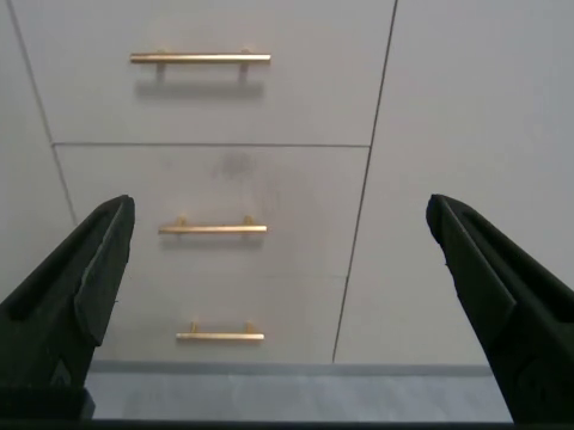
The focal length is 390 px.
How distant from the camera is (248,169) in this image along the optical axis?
536 mm

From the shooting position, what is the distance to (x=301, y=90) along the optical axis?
481 millimetres

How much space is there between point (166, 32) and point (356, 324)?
59.8cm

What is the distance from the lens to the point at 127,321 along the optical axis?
69.9 centimetres

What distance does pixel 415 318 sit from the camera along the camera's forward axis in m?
0.77

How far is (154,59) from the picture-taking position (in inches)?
16.64

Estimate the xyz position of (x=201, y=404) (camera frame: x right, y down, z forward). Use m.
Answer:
(-0.171, 0.376, 0.760)

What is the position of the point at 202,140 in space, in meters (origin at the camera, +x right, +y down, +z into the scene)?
(-0.112, -0.098, 0.503)

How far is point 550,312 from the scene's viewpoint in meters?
0.09

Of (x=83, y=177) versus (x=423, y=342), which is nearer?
(x=83, y=177)

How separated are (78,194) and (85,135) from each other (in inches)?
3.73

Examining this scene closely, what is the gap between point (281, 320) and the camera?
0.73m

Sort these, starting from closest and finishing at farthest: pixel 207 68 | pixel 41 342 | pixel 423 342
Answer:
pixel 41 342 → pixel 207 68 → pixel 423 342

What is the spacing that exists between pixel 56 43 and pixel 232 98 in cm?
20.7

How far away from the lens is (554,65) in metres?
0.50

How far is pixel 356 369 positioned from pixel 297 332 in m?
0.17

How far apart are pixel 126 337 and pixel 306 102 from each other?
1.823 ft

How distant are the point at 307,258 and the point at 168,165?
0.27m

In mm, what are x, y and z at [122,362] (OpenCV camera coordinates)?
(-343, 308, 782)

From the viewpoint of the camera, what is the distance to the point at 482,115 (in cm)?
52.7

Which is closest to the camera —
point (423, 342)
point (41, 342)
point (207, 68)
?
point (41, 342)

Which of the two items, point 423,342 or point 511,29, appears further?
point 423,342

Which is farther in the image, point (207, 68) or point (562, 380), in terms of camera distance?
point (207, 68)
